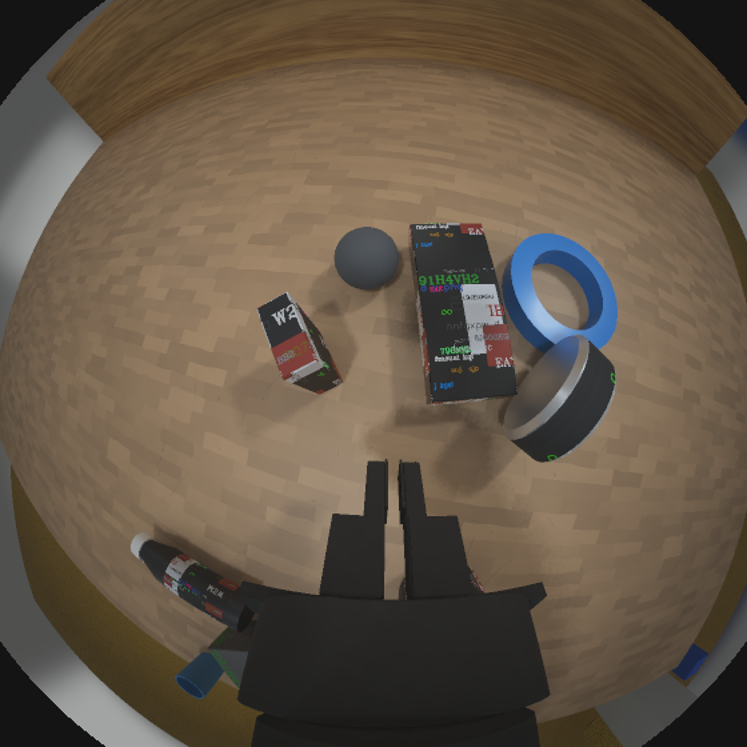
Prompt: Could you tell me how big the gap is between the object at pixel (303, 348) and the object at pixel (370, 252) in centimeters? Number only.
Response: 4.0

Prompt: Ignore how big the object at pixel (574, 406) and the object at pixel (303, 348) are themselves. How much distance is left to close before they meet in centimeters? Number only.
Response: 11.8

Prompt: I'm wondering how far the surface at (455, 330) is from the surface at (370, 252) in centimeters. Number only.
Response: 7.9

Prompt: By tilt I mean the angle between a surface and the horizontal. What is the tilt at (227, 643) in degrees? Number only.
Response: 88

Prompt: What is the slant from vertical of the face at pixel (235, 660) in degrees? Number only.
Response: 90

